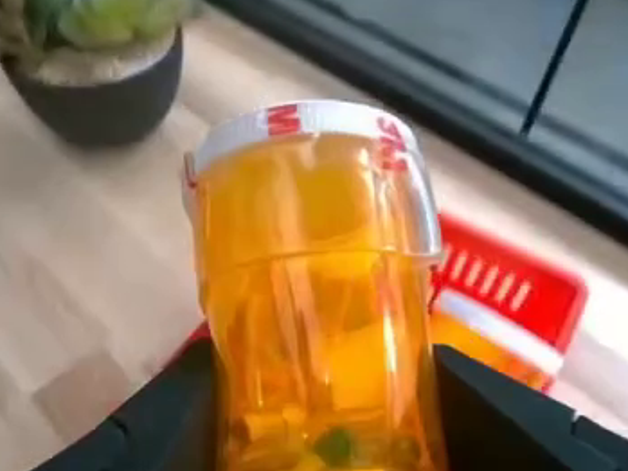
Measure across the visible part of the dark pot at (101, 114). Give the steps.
Actual size ~ 8.1 cm
Edges: (32, 109), (177, 84)
Apparent size = sqrt((177 - 32)**2 + (109 - 84)**2) = 147 px
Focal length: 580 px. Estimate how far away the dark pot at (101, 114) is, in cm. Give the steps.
Depth = focal length * actual size / apparent size = 580 * 8.1 / 147 = 32.0 cm
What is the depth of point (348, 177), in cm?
9.4
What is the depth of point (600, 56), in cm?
200.0
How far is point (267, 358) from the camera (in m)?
0.09
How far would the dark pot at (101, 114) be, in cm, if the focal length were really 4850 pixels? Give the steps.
Depth = focal length * actual size / apparent size = 4850 * 8.1 / 147 = 267.2 cm
